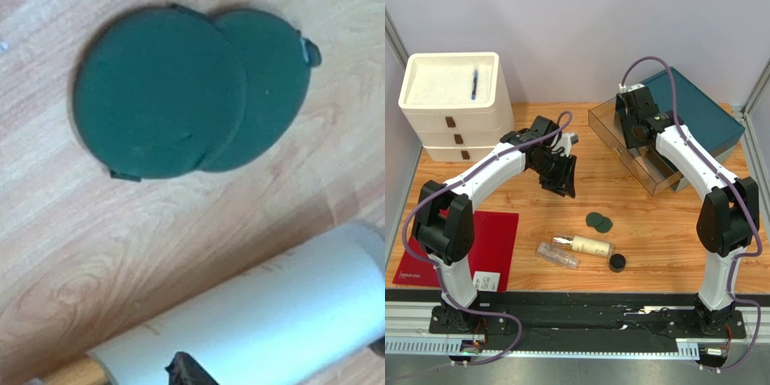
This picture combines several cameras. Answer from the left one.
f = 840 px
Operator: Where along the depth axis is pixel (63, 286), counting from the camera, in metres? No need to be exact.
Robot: The depth is 0.27 m.
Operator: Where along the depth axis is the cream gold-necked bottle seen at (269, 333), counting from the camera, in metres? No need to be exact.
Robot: The depth is 0.28 m.
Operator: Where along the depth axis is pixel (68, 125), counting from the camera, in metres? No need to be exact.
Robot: The depth is 0.25 m.
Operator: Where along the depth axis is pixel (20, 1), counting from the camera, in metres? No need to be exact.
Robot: The depth is 0.23 m.
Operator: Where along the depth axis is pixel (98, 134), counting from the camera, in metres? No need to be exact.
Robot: The depth is 0.25 m.
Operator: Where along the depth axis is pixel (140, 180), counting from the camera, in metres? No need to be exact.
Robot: The depth is 0.27 m.
